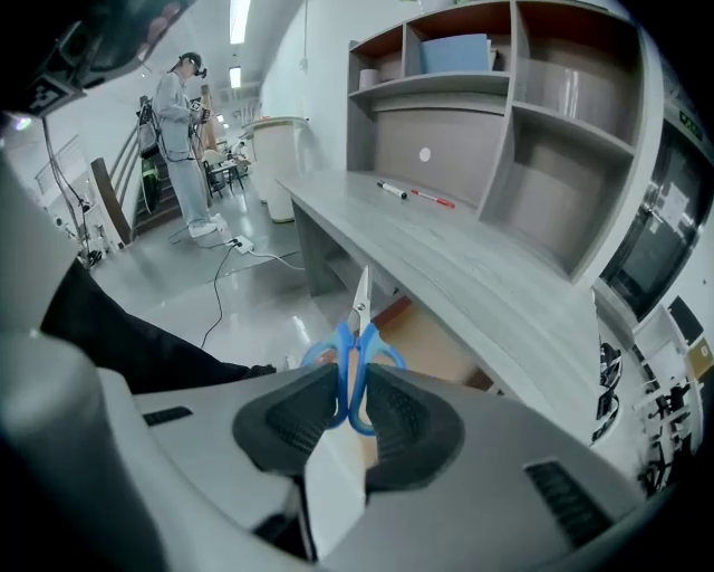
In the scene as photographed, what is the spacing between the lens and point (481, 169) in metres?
0.359

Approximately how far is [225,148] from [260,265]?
326.3 cm

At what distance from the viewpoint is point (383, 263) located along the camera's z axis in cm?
19.1

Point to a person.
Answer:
(181, 123)

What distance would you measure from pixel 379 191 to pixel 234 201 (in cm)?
240.3

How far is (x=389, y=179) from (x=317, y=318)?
830 millimetres

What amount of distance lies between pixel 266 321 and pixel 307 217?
26.61 inches

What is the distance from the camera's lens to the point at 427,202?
38.6 cm

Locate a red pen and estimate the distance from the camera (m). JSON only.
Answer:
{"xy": [443, 202], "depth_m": 0.385}

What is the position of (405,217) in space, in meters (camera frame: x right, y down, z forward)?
(0.095, -0.124, 0.298)

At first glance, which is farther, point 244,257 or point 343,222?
point 244,257

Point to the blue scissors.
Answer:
(357, 355)

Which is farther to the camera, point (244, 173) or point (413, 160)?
point (244, 173)

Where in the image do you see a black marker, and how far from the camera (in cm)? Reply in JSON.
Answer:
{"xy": [391, 189], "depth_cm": 41.9}

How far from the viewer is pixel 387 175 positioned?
25.12 inches

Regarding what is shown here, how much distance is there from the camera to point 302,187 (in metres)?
0.451

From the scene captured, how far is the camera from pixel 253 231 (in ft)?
3.833

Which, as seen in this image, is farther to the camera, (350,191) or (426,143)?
(426,143)

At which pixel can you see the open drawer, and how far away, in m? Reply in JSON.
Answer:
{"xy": [432, 335], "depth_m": 0.258}

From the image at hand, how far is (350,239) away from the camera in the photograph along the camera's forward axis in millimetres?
230

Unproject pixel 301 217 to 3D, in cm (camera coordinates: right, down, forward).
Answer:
(-24.7, -30.2, 72.7)

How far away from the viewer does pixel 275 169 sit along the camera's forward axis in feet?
3.266
